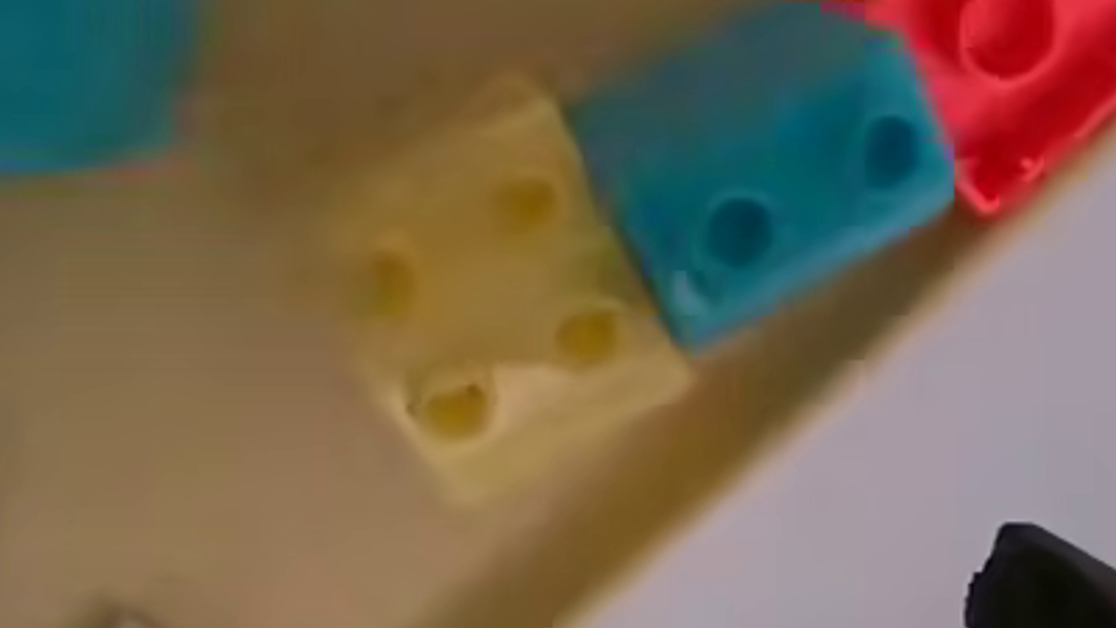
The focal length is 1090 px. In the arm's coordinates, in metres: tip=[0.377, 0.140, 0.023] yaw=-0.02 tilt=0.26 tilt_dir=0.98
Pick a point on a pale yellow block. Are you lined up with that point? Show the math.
Pale yellow block: pixel (509, 333)
Where the gripper would land: (413, 445)
Offset right in the image ≈ 0.011 m
Offset up in the image ≈ 0.013 m
Image right, in the arm's axes = (cos(yaw), sin(yaw)) = (cos(-0.02), sin(-0.02)) = (1.000, -0.020)
Image up, in the arm's axes = (-sin(yaw), cos(yaw)) = (0.020, 1.000)
Move = offset right × image right + offset up × image up = 0.011 × (1.000, -0.020) + 0.013 × (0.020, 1.000) = (0.011, 0.013) m
New position = tip + move = (0.377, 0.140) + (0.011, 0.013) = (0.388, 0.153) m
Distance to move = √(0.011² + 0.013²) = 0.017 m
Lined up (within 0.02 m)? 0.017 < 0.02, so yes
